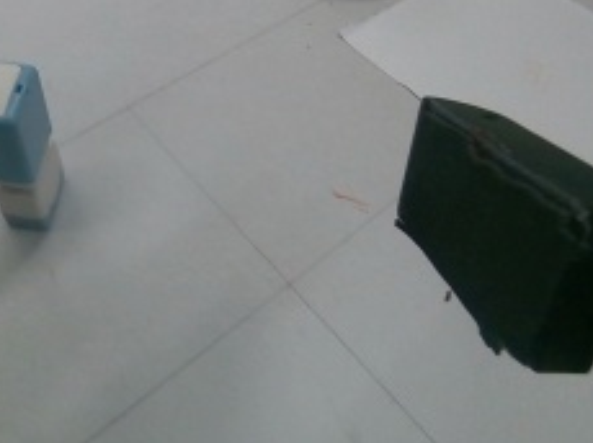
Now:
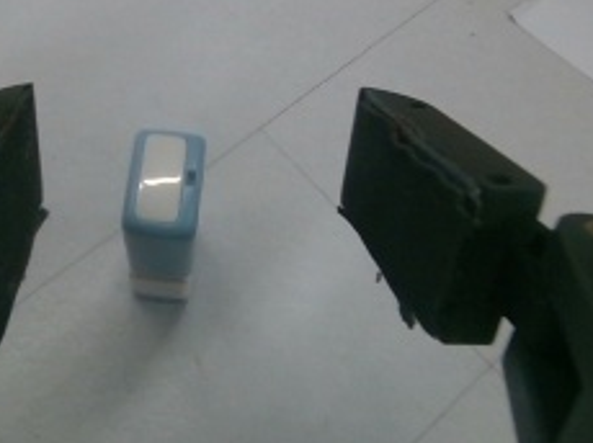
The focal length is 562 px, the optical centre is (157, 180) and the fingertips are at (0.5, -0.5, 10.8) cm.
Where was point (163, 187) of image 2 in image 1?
out of view
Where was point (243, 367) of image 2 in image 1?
[89, 279]
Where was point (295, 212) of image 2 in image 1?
[149, 170]
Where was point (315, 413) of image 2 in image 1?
[141, 315]
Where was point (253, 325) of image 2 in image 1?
[103, 250]
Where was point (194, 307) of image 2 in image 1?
[55, 235]
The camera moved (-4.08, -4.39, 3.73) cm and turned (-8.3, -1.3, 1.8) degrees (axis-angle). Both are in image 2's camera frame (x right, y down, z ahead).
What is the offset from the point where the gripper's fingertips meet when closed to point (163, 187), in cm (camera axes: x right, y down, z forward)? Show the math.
Same point in image 1: out of view, so can't triangulate
Depth by eye ≈ 10.6 cm
Right of the camera = (x − centre x) × depth / focal length = (163 − 157) × 10.6 / 562 = 0.1 cm
Down from the camera = (y − centre y) × depth / focal length = (187 − 180) × 10.6 / 562 = 0.1 cm
Offset = (right, down, depth) − fingertips = (0.1, 0.1, 10.6) − (0.5, -0.5, 10.8) = (-0.4, 0.6, -0.2) cm
Between the fingers? yes
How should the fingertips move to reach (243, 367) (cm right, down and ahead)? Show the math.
Same point in image 1: (89, 279)
Lens distortion: small
With the camera's turn undone = (89, 279) rotated by (8.3, 1.3, -1.8) degrees = (105, 198)
Parallax in y = 198 − 367 = -169 px
Pixels from centre = 198 − 180 = 18 px
Depth = (focal length × move down − pixels from centre × move ahead) / parallax = (562 × (-4.39) − 18 × 3.73) / (-169) = (-2467.18 − 67.14) / (-169) = -2534.32 / (-169) = 15.0 cm
Right of the camera = (x − centre x) × depth / focal length = (243 − 157) × 15.0 / 562 = 2.3 cm
Down from the camera = (y − centre y) × depth / focal length = (367 − 180) × 15.0 / 562 = 5.0 cm
Offset = (right, down, depth) − fingertips = (2.3, 5.0, 15.0) − (0.5, -0.5, 10.8) = (1.8, 5.5, 4.2) cm
Between the fingers? no
